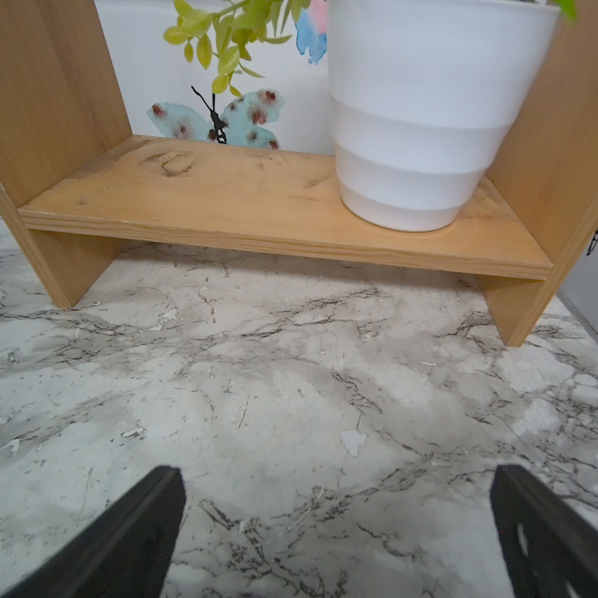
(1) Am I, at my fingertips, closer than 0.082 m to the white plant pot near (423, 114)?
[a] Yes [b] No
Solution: [b] No
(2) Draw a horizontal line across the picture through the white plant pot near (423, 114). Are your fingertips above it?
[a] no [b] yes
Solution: [a] no
